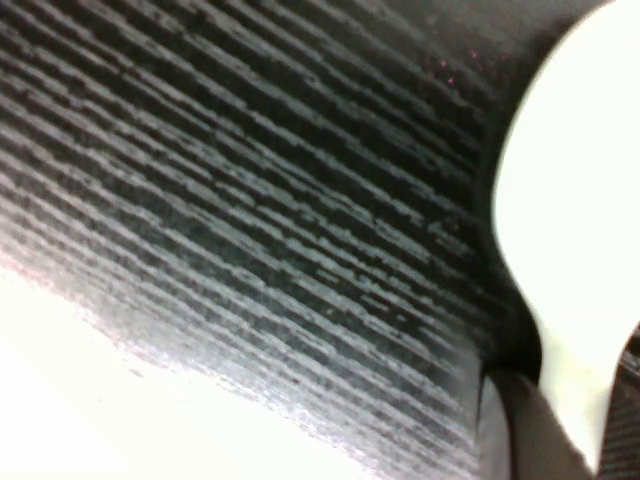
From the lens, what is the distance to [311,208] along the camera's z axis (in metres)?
0.110

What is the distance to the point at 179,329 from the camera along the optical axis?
0.115 metres

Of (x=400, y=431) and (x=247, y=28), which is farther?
(x=400, y=431)

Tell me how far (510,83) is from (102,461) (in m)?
0.105

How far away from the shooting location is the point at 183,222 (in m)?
0.110

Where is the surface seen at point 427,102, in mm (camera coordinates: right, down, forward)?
(19, -26, 105)

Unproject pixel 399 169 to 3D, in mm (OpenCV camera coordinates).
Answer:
(15, -15, 109)

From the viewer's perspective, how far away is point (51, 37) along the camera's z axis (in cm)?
10.0

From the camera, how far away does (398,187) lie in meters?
0.110

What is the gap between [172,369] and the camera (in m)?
0.117

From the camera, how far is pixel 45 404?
4.64 inches

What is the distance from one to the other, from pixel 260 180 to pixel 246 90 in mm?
16

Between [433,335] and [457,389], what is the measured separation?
0.013 m

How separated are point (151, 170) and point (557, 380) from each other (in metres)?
0.083

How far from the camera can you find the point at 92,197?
0.355 feet

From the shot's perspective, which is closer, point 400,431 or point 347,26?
point 347,26

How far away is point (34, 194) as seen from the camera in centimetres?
10.7

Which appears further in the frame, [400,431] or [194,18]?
[400,431]

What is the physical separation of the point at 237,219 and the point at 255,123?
0.018 meters

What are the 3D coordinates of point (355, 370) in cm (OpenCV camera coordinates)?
(0.7, 2.3, 11.9)

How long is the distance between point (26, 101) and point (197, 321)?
4.8 centimetres
